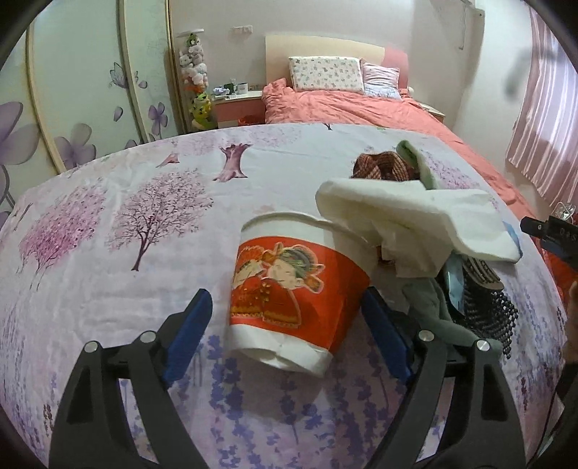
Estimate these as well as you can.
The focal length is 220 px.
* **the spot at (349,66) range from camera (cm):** 155
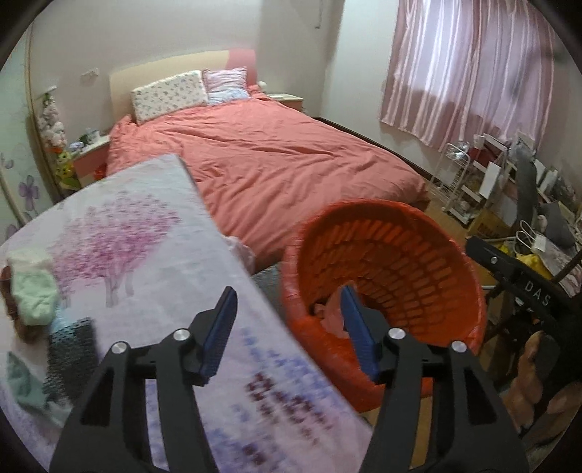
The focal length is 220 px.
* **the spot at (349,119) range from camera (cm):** 260
